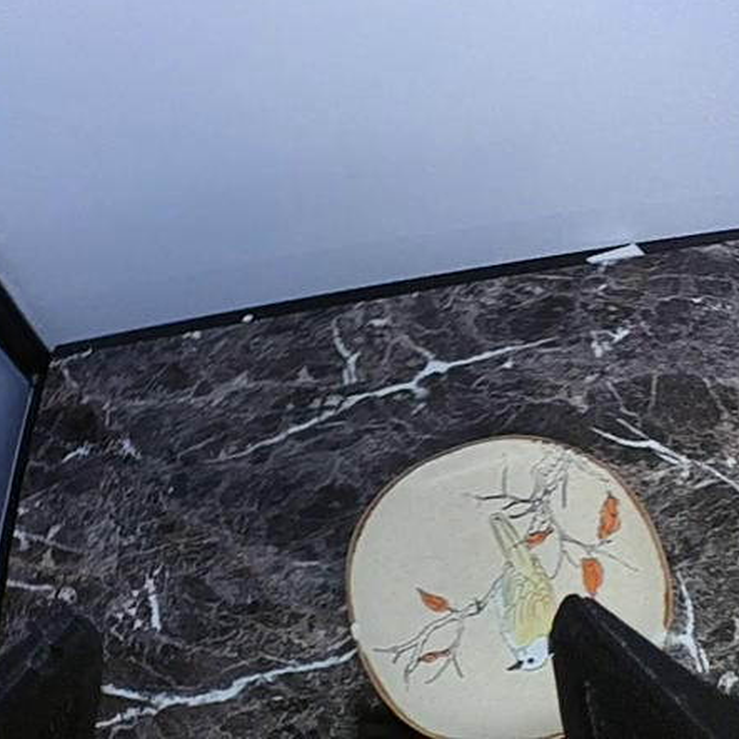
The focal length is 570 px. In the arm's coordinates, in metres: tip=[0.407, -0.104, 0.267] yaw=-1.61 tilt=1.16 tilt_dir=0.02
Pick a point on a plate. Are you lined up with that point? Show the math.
Plate: pixel (501, 526)
Going straight down, the gripper lands at: (384, 728)
Error right in the picture: about 0.082 m
Error up in the picture: about 0.120 m
Picture right, in the arm's axes = (cos(yaw), sin(yaw)) = (cos(-1.61), sin(-1.61)) = (-0.039, -0.999)
Picture up, in the arm's axes = (-sin(yaw), cos(yaw)) = (0.999, -0.039)
Move = error right * picture right + error up * picture up = 0.082 * (-0.039, -0.999) + 0.120 * (0.999, -0.039) = (0.117, -0.087) m
Goal = tip + move = (0.407, -0.104) + (0.117, -0.087) = (0.524, -0.191) m
Length of the move = sqrt(0.117^2 + (-0.087)^2) = 0.146 m
Lined up (within 0.02 m)? 0.146 >= 0.02, so no
